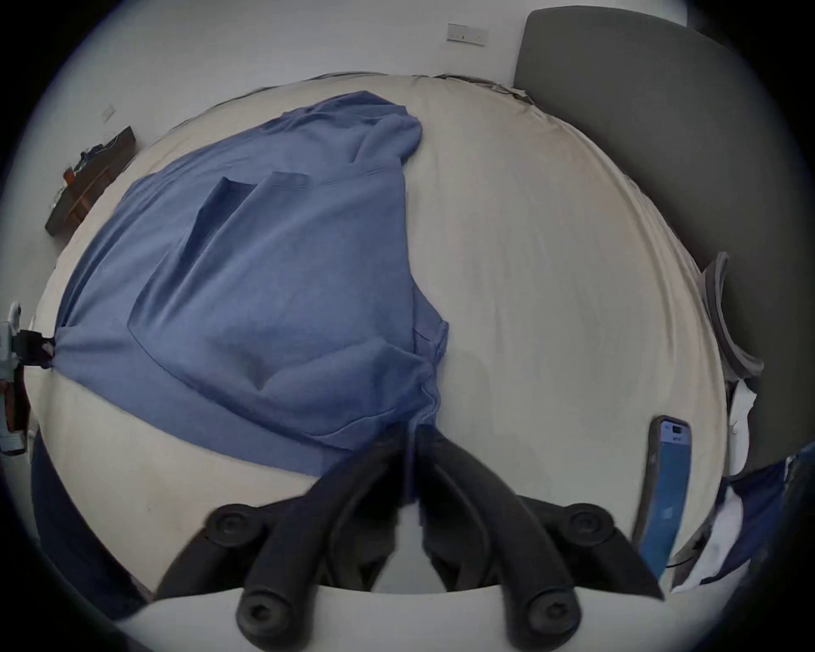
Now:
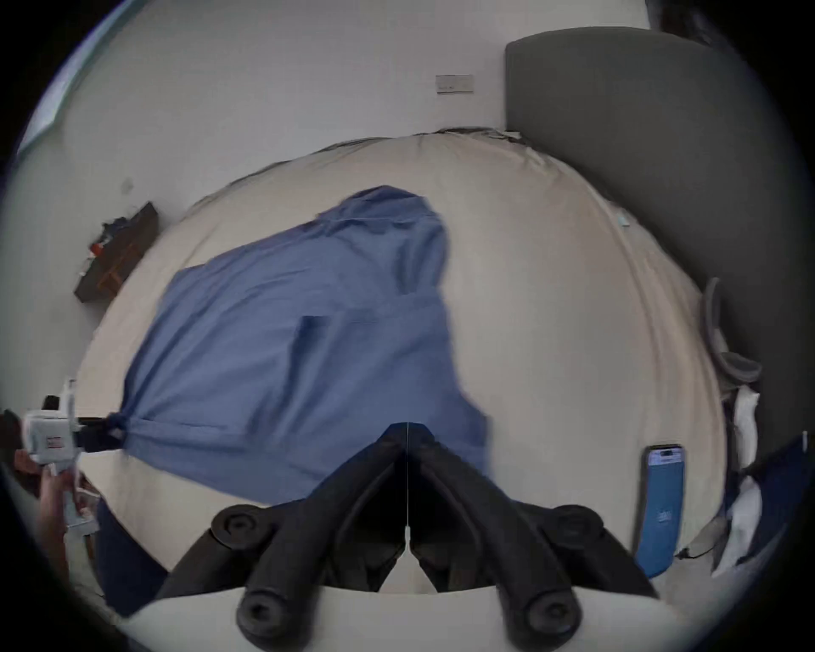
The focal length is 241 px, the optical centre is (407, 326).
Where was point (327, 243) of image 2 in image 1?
[286, 135]
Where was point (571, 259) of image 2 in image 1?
[564, 183]
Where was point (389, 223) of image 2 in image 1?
[358, 119]
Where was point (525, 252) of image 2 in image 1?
[511, 162]
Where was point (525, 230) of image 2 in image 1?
[513, 148]
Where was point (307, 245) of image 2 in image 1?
[264, 139]
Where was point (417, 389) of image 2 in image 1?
[338, 261]
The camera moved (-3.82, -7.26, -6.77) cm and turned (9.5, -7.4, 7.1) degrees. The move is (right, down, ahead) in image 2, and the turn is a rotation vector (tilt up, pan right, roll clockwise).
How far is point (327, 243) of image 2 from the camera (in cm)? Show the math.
In image 1: (286, 135)
Lens distortion: too large to triangulate
Depth by eye ≈ 39.5 cm
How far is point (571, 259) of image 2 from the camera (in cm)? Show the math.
In image 1: (564, 183)
Lens distortion: too large to triangulate
Depth by eye ≈ 30.8 cm
